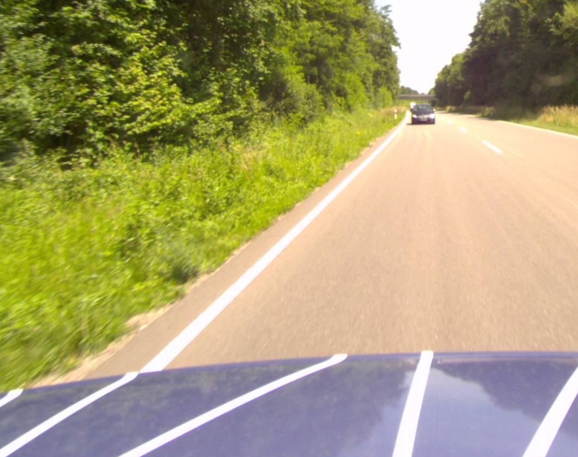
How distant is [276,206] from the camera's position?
29.3ft

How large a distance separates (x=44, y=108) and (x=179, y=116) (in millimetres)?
3246

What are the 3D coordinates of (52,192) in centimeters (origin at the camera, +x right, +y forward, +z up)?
(-345, 897, 67)

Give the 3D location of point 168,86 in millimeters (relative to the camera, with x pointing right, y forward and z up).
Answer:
(-2710, 12282, 3329)

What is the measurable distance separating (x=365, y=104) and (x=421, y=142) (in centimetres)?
2955

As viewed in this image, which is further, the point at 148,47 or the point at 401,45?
the point at 401,45

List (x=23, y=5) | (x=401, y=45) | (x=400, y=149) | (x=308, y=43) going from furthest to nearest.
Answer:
(x=401, y=45) > (x=308, y=43) > (x=400, y=149) > (x=23, y=5)

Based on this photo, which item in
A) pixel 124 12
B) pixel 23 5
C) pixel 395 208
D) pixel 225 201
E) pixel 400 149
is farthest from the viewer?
pixel 400 149

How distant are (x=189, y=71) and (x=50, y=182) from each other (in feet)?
19.7

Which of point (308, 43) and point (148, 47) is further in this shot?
point (308, 43)

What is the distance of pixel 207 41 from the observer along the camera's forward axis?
51.2 ft

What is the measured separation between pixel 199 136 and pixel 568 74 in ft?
97.9

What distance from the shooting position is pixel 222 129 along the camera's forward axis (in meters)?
13.8

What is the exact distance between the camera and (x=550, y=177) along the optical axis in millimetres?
9175

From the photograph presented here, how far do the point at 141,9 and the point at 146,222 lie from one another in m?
7.47

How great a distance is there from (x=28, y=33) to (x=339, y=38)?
71.3 ft

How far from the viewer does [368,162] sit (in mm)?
13856

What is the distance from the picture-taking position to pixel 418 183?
9782 mm

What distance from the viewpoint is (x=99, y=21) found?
9454 mm

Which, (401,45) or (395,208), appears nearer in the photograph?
(395,208)

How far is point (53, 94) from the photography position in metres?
9.37

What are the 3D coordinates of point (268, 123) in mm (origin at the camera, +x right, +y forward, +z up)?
(-758, 20596, 4186)

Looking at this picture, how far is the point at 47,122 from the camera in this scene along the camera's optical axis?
9.87 m
